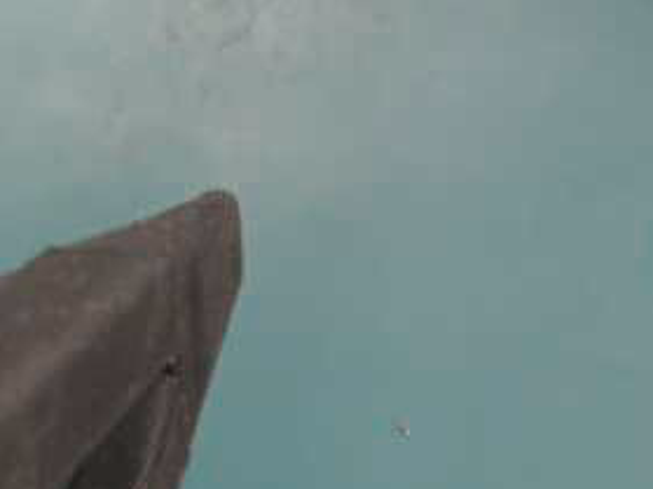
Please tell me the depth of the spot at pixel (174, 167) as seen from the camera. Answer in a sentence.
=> The camera is separated from the spot at pixel (174, 167) by 31.8 cm.
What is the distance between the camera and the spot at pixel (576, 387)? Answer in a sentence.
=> From where the picture was taken, the spot at pixel (576, 387) is about 29.7 cm away.
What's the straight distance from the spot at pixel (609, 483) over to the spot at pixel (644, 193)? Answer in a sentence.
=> Between the spot at pixel (609, 483) and the spot at pixel (644, 193), the distance is 6.7 cm.
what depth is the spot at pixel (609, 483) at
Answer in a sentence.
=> The z-distance from the camera to the spot at pixel (609, 483) is 28.8 cm.
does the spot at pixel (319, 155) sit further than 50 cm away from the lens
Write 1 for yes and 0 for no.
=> 0
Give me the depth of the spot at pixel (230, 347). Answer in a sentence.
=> The distance between the lens and the spot at pixel (230, 347) is 29.9 cm.
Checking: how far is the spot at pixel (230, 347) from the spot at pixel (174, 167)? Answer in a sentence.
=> Measured in 3D, the distance from the spot at pixel (230, 347) to the spot at pixel (174, 167) is 4.3 cm.
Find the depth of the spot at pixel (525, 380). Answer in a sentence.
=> The image puts the spot at pixel (525, 380) at a depth of 29.8 cm.
